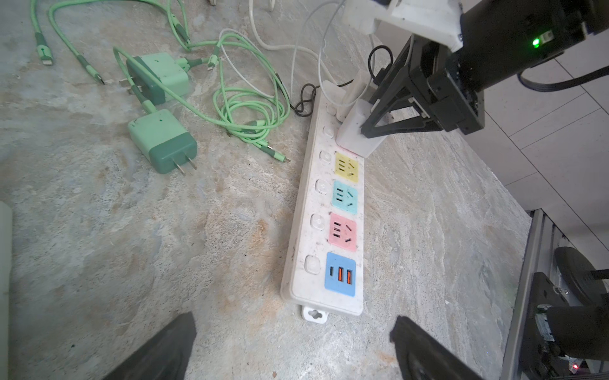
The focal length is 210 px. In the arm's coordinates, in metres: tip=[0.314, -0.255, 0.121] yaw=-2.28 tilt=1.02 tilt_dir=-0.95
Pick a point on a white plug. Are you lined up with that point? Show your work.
White plug: pixel (356, 131)
Going straight down, the gripper lands at: (244, 326)
Gap right in the image ≈ 0.104 m
Gap up in the image ≈ 0.196 m
Image right, in the arm's axes = (cos(yaw), sin(yaw)) = (cos(-2.28), sin(-2.28)) = (-0.651, -0.759)
Image up, in the arm's axes = (-sin(yaw), cos(yaw)) = (0.759, -0.651)
Move = gap right · image right + gap up · image up = 0.104 · (-0.651, -0.759) + 0.196 · (0.759, -0.651) = (0.081, -0.207) m
Goal = tip + move = (0.314, -0.255) + (0.081, -0.207) = (0.395, -0.462) m
Length of the move = √(0.081² + (-0.207)²) = 0.222 m
Lined up (within 0.02 m)? 0.222 ≥ 0.02, so no
